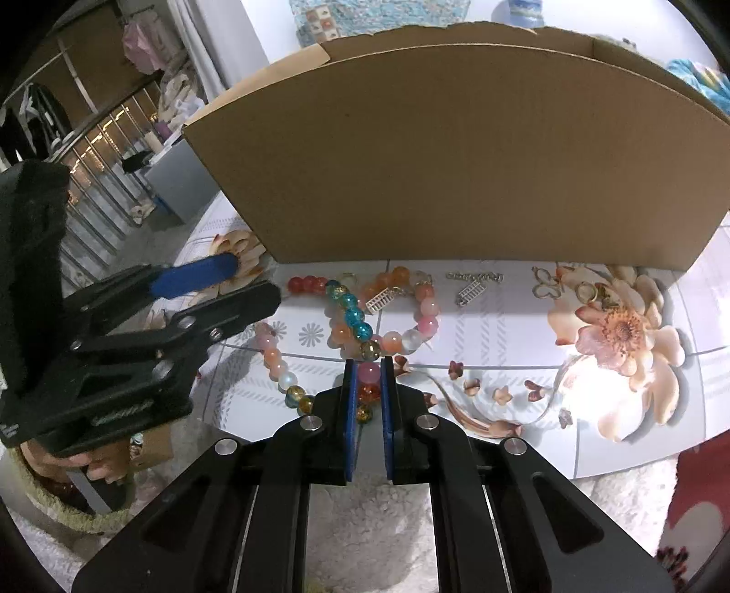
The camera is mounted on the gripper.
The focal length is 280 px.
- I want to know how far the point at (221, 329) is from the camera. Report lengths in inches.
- about 4.4 in
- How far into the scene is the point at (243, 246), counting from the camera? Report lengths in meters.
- about 0.203 m
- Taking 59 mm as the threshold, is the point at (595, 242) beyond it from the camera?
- yes
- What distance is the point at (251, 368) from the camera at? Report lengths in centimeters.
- about 14.4 cm
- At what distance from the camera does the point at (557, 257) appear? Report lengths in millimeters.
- about 126 mm
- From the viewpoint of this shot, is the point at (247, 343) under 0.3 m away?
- yes
